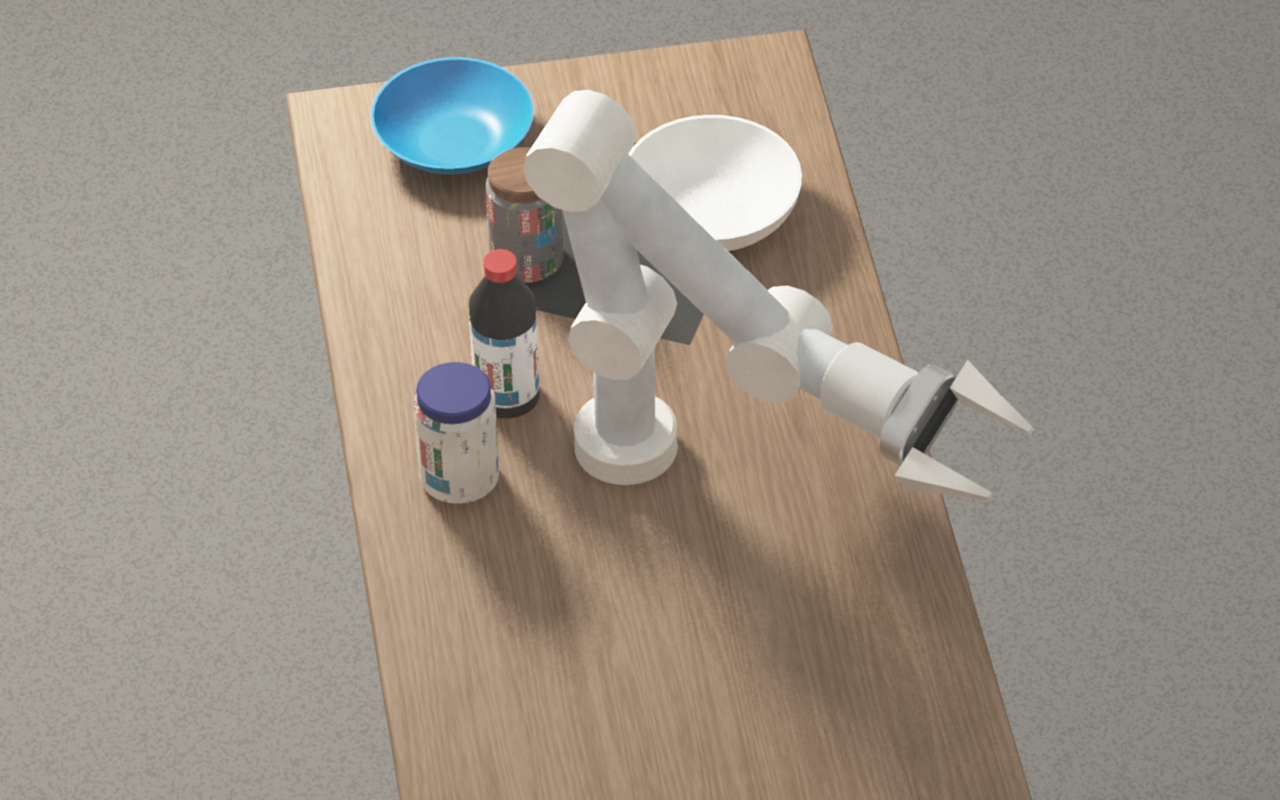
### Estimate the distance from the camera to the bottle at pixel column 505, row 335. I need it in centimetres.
384

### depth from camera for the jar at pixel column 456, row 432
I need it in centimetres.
377

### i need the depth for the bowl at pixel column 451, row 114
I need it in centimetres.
421

